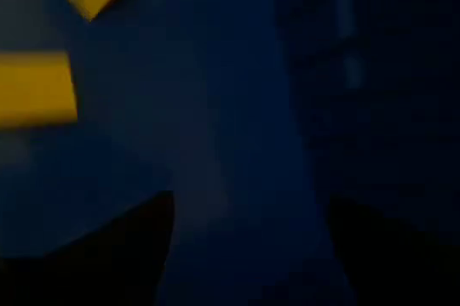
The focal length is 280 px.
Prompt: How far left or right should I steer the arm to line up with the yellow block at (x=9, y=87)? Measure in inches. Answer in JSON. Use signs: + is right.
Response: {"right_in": -4.4}

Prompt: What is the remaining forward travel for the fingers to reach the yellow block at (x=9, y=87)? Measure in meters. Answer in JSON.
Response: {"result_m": 0.036}

